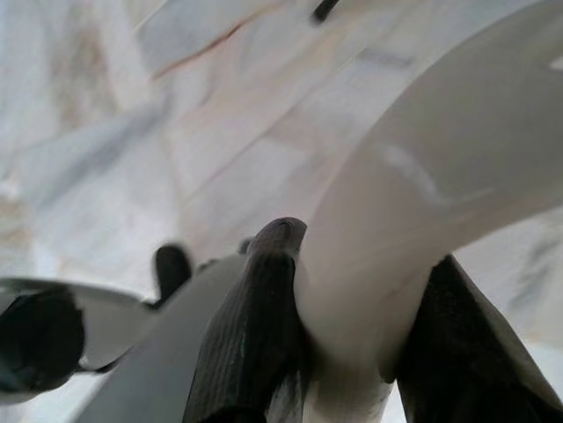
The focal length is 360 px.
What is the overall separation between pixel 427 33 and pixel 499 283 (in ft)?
1.498

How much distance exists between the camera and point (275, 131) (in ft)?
2.116

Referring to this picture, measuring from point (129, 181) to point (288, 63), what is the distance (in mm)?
366

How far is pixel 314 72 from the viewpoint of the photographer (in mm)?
637

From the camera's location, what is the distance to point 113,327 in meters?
0.382

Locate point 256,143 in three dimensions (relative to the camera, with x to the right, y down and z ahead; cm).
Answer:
(-4.5, -11.6, 64.9)

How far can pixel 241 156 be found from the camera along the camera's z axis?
2.139 feet

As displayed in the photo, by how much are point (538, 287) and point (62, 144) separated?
0.918 meters

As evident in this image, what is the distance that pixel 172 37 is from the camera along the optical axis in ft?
2.180

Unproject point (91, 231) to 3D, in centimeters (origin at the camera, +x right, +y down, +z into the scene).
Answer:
(-36.6, 4.6, 68.6)

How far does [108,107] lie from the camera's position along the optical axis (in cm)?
68.1

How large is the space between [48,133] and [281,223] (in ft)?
2.538

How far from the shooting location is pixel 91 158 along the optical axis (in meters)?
0.684

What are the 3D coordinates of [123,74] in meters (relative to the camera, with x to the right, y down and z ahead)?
(-0.300, -0.252, 0.677)

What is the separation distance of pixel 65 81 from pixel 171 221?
0.347 m

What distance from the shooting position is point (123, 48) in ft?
2.222

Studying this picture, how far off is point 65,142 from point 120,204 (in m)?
0.164

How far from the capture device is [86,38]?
0.687 meters
